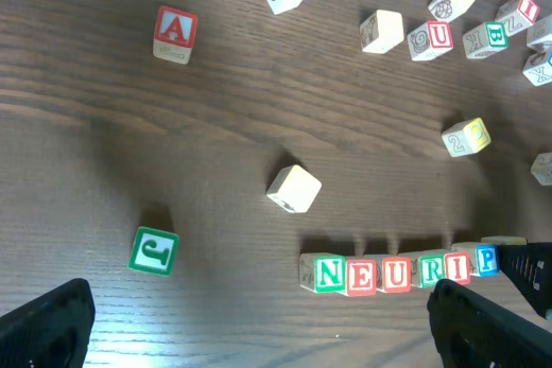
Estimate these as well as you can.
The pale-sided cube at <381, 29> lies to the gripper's right.
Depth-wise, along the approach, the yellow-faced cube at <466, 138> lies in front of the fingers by 10.6 in.
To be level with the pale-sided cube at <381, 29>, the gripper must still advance 11.5 in.
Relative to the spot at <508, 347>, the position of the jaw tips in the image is higher.
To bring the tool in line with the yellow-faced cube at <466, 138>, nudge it right.
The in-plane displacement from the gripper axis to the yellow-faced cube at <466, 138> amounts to 8.6 in to the right and 1.9 in down.
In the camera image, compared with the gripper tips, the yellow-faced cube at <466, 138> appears higher.
